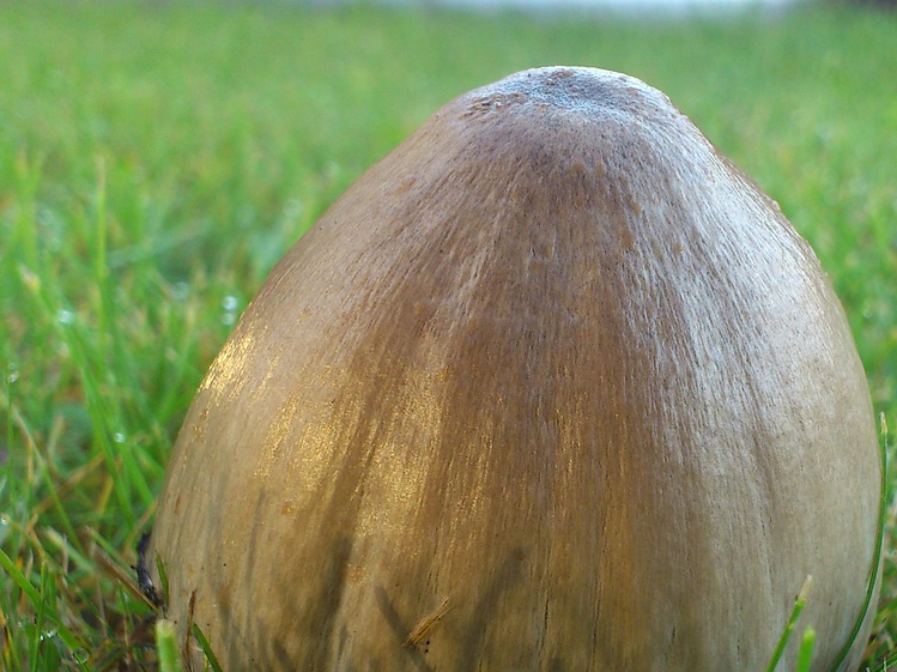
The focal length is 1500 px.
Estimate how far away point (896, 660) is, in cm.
12.1
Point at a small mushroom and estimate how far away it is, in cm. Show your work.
Pixel: (533, 448)
Endpoints: (195, 664), (814, 264)
Apparent size = √((814 − 195)² + (664 − 264)²) = 737 px
True size ≈ 5.0 cm
Depth = focal length × true size / apparent size = 1500 × 5.0 / 737 = 10.2 cm
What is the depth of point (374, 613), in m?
0.101
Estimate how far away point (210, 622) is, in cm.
10.8
